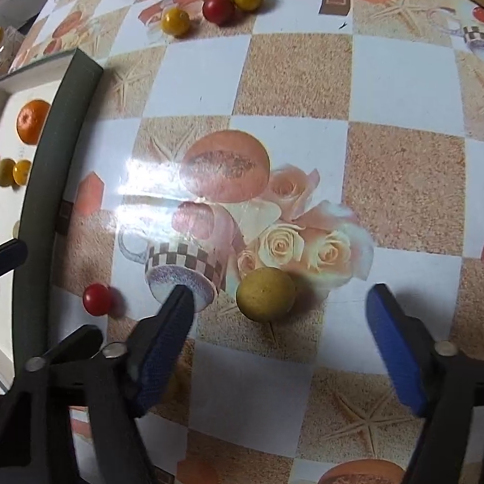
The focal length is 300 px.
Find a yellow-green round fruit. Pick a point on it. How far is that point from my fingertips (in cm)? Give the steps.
Where the fingertips would meet: at (281, 295), depth: about 12.9 cm
Yellow-green round fruit: at (266, 295), depth: about 12.5 cm
Ahead = object depth - fingertip depth = 12.5 - 12.9 = -0.4 cm
Right of the fingertips: about -0.7 cm
Down from the fingertips: about -0.1 cm
Distance = sqrt(ahead^2 + right^2 + down^2) = sqrt((-0.4)^2 + (-0.7)^2 + (-0.1)^2) = 0.8 cm
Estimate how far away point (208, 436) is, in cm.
13.9
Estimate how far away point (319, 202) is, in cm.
14.8
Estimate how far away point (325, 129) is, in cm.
15.3
